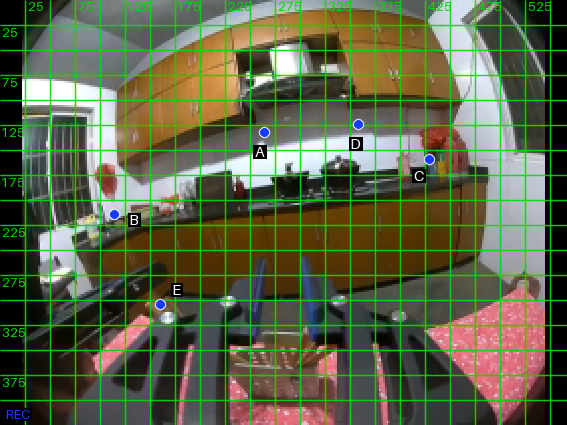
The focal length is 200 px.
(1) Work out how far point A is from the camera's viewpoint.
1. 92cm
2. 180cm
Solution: 2
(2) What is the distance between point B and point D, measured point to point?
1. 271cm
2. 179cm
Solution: 1
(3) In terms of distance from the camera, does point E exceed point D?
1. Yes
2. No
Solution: 2
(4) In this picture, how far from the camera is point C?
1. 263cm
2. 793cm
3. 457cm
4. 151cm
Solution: 4
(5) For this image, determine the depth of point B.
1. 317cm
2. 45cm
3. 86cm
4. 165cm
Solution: 4
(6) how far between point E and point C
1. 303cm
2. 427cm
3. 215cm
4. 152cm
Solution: 3
